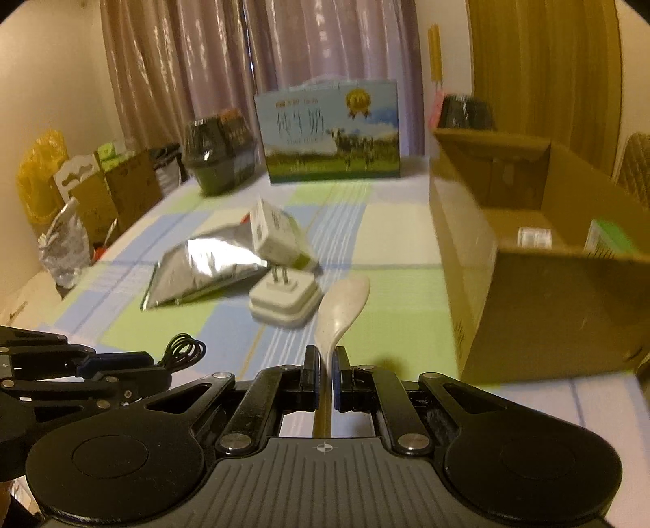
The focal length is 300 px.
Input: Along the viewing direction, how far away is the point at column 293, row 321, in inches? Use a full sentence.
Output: The point at column 293, row 321 lies at roughly 11.2 in from the camera.
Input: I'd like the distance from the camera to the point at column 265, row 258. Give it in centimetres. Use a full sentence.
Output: The point at column 265, row 258 is at a depth of 32.3 cm.
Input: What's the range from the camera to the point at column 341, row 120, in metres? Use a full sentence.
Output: The range from the camera to the point at column 341, row 120 is 0.486 m.
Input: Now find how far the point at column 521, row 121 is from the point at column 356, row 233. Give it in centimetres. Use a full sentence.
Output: As the crow flies, the point at column 356, row 233 to the point at column 521, row 121 is 54.4 cm.
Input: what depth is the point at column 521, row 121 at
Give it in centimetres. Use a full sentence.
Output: From the lens, the point at column 521, row 121 is about 53.2 cm away.
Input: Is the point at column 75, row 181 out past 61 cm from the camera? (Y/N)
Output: Y
